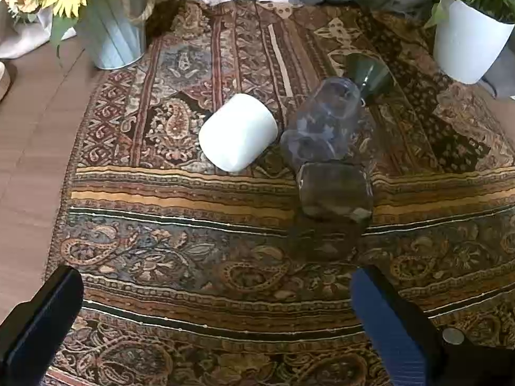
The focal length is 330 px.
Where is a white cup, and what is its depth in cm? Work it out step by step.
Pixel: (237, 132)
Opposite edges: (209, 161), (266, 106)
Apparent size = √((266 - 209)² + (161 - 106)²) = 79 px
Real size ≈ 8.3 cm
Depth = focal length · real size / apparent size = 330 · 8.3 / 79 = 34.7 cm
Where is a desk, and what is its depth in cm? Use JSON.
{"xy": [8, 186], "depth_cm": 37.7}
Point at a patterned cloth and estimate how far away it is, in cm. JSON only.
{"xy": [273, 324], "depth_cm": 26.3}
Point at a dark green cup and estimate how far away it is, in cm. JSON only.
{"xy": [368, 74], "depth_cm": 38.2}
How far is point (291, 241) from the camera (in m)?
0.31
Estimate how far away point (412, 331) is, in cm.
6.8
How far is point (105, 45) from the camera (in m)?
0.46
